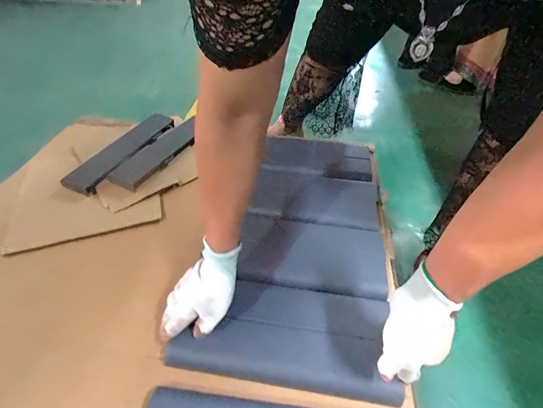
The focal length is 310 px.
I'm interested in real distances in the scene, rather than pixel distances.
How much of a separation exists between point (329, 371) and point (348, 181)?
1.336ft

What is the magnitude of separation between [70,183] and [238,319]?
509mm

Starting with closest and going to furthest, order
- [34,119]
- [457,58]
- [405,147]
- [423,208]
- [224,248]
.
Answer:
[224,248] → [34,119] → [423,208] → [405,147] → [457,58]

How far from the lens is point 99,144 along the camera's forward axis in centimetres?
87.7

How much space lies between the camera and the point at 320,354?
0.438 meters

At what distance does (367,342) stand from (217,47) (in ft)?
1.382

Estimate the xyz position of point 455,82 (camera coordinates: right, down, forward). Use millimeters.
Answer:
(806, -532, 1363)

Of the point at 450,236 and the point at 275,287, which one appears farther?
the point at 275,287

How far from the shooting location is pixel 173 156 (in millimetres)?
785

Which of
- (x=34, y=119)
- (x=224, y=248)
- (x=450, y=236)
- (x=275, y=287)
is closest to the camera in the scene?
(x=450, y=236)

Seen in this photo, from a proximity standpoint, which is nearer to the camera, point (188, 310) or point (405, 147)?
point (188, 310)

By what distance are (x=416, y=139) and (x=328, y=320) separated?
0.856 metres

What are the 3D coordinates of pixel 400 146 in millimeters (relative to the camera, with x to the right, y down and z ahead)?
(455, -202, 1092)

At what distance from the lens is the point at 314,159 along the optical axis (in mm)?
775

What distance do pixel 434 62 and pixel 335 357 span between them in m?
1.434

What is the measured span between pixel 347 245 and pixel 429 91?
1.167m

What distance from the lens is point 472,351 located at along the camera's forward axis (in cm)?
59.1

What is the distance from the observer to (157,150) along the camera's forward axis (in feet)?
2.696

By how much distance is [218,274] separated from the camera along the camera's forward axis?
422 millimetres

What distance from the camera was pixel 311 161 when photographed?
0.772m

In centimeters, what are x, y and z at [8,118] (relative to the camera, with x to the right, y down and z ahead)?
(-57.9, -18.9, 68.4)

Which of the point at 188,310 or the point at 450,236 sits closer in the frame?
the point at 450,236

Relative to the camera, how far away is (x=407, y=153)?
1080mm
